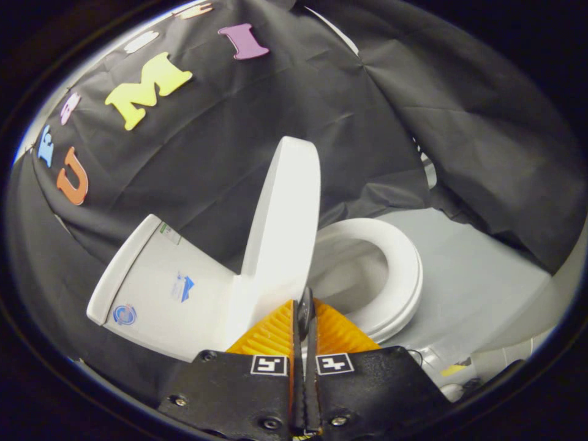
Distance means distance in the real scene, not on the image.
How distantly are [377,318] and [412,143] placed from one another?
37.67 inches

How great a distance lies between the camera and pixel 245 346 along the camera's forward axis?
7.8 centimetres

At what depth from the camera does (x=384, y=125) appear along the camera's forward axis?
0.768 m

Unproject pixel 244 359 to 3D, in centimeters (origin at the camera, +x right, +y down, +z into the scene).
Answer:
(-2.2, 6.7, 6.1)

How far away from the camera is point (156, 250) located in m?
0.383

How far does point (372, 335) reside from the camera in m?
0.249

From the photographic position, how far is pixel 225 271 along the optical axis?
0.576 m

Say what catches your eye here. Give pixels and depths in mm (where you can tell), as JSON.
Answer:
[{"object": "white seat ring", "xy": [403, 275]}, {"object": "pale grey floor", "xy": [473, 275]}, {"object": "open bowl", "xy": [351, 275]}, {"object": "tank", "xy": [161, 288], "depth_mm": 326}]

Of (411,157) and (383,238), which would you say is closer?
(383,238)

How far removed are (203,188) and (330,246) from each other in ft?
2.376

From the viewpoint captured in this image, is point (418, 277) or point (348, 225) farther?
point (348, 225)

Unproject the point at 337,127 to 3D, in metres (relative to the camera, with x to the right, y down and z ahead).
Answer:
(0.199, -0.506, 0.816)

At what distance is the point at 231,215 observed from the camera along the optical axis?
1024 mm

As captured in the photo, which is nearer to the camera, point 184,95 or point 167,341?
point 167,341

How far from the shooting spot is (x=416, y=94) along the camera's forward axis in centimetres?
44.6

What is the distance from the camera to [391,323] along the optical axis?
24.7 cm

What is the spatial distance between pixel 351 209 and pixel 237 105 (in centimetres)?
89.0

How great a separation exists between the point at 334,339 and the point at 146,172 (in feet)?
3.386
